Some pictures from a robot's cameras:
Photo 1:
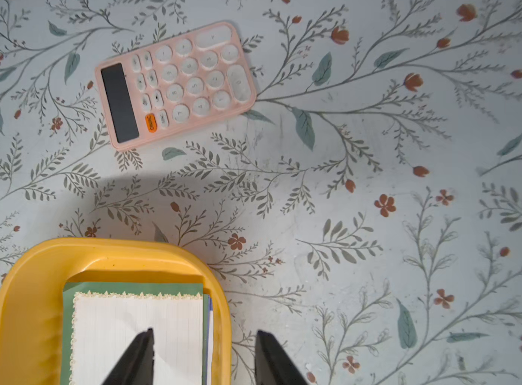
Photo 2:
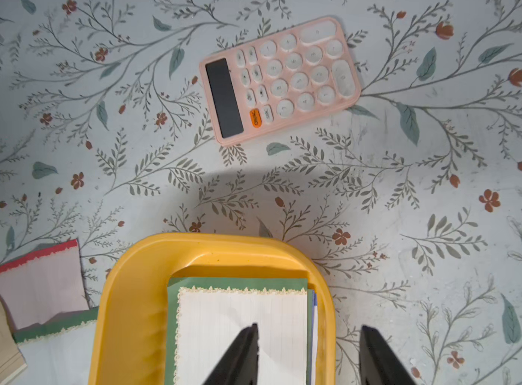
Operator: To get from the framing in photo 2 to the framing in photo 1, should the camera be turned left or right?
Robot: Right.
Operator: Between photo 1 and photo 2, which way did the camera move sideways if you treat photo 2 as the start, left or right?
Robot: Right.
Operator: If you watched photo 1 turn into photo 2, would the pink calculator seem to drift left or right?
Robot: Right.
